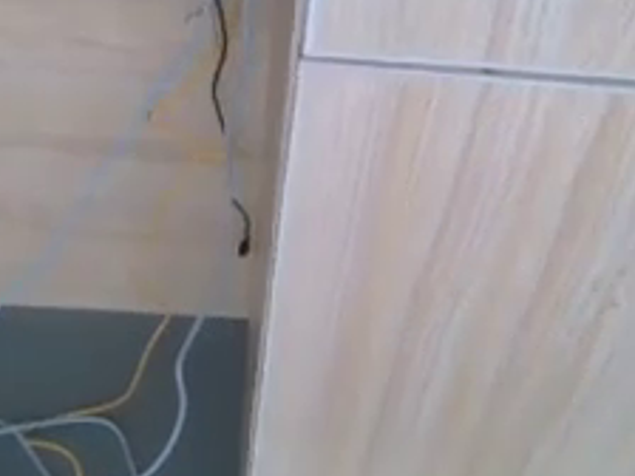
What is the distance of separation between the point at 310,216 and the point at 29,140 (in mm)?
624

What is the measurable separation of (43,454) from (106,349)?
0.522ft

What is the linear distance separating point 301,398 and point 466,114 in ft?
0.92

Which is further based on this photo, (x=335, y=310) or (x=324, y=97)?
(x=335, y=310)

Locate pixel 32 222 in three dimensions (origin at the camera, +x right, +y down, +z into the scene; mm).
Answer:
(-364, -19, 1153)

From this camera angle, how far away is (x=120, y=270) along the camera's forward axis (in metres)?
1.22

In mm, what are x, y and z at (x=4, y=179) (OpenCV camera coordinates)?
(-389, -71, 1114)

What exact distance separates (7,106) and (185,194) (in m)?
0.24

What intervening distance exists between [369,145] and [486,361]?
223mm

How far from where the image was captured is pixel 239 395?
1217 mm

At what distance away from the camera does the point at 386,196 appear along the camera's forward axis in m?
0.55

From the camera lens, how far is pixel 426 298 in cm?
61.6

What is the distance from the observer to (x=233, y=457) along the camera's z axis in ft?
3.83

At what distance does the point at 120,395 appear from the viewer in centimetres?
119.1

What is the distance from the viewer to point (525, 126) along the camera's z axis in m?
0.51

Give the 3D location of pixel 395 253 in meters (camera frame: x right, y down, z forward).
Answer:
(0.048, 0.010, 0.583)

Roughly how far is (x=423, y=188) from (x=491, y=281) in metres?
0.10

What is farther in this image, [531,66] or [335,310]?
[335,310]

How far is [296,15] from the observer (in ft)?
1.51

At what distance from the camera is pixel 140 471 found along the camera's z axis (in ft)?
3.74
